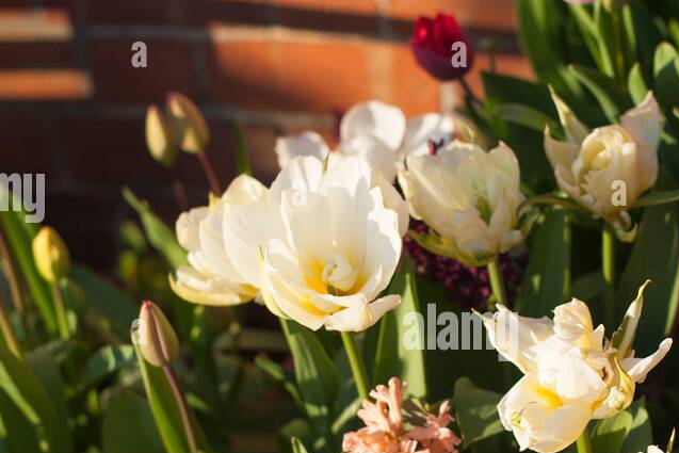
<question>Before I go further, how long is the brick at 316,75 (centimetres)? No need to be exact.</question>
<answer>roughly 21cm</answer>
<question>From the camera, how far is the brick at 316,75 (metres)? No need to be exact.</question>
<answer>roughly 2.01m</answer>
